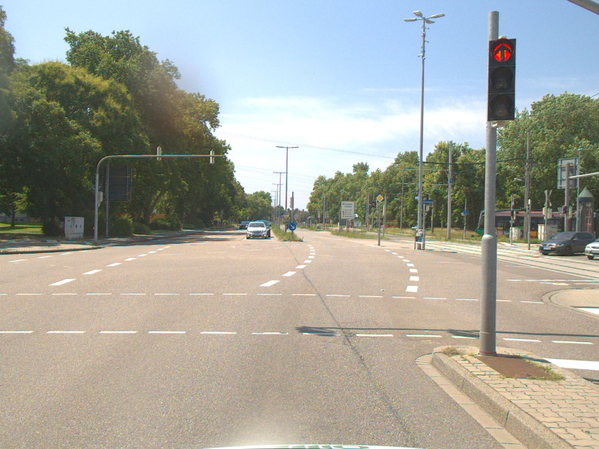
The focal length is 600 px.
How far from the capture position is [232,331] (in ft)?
27.4

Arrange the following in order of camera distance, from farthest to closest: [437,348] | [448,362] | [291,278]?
[291,278] > [437,348] > [448,362]

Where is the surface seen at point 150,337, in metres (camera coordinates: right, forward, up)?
(-1.95, 7.86, -1.40)

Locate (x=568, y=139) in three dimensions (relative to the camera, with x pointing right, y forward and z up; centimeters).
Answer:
(3480, 7894, 1054)

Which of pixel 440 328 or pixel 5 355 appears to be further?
pixel 440 328

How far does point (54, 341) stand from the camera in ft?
24.5

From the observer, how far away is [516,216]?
6941 centimetres

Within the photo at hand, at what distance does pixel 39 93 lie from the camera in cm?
3911

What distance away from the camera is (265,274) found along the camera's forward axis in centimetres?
1746

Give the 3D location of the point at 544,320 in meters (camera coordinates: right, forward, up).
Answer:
(4.11, 10.21, -1.54)

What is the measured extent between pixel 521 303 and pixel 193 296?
21.8ft

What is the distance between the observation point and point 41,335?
7.88 m

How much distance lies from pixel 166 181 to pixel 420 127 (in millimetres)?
39338

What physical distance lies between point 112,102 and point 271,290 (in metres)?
31.7

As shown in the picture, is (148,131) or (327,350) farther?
(148,131)

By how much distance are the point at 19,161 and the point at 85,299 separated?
31643 mm

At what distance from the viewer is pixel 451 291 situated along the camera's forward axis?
46.3 feet

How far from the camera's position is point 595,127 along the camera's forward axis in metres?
79.7

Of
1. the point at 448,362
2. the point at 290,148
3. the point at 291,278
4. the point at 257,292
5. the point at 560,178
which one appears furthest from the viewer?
the point at 290,148

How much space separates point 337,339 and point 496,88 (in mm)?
3538

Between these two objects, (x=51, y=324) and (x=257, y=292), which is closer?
(x=51, y=324)

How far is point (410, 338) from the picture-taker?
8116 millimetres

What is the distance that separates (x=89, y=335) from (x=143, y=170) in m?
54.1
